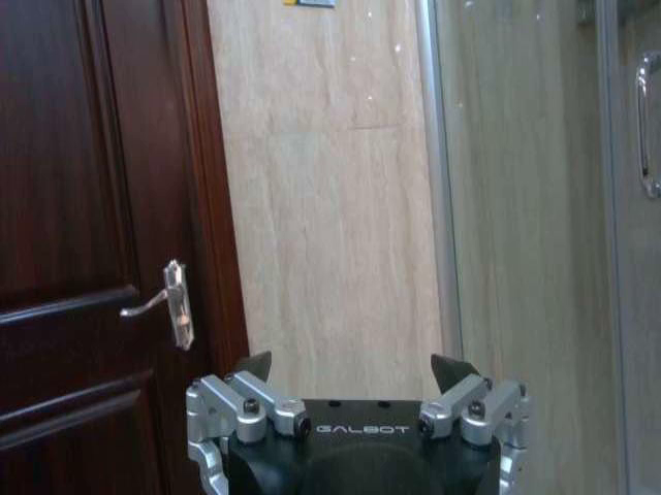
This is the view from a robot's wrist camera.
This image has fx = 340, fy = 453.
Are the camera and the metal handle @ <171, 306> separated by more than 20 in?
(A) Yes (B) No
A
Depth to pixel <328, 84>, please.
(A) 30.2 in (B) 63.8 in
A
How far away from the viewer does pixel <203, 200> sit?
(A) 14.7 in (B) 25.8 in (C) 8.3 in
B
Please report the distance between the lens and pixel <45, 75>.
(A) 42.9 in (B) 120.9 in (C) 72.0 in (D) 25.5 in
D
